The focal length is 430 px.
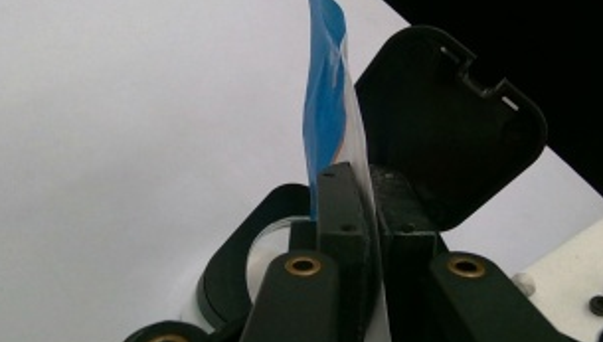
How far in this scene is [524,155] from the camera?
0.522ft

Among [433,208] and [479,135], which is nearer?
[479,135]

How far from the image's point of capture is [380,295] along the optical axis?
82 millimetres

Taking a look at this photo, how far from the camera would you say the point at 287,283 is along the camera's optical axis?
0.070m

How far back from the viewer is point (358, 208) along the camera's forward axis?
0.091m

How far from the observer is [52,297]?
0.678ft

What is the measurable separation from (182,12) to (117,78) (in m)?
0.092

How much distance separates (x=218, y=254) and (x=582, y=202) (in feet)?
1.340

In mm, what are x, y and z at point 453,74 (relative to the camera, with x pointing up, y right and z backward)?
(36, 58, -162)

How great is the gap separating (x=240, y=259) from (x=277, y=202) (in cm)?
3.2

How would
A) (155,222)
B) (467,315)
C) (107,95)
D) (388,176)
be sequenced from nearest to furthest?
(467,315)
(388,176)
(155,222)
(107,95)

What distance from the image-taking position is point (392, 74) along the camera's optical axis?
173 mm

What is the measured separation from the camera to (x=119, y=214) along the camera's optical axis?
0.241 meters

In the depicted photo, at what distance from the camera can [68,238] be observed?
22.5 centimetres

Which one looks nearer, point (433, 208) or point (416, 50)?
point (416, 50)

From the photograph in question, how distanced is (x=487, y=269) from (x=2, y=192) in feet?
0.792

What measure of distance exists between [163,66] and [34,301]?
0.177m

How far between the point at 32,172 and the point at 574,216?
44.4cm

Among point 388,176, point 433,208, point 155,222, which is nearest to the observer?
point 388,176

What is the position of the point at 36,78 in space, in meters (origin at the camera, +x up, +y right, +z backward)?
(0.057, -0.162, -0.270)

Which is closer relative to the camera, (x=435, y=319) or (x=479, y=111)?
(x=435, y=319)

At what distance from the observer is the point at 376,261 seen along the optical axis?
0.085m

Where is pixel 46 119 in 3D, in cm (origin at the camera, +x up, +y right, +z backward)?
(3.0, -14.9, -25.7)
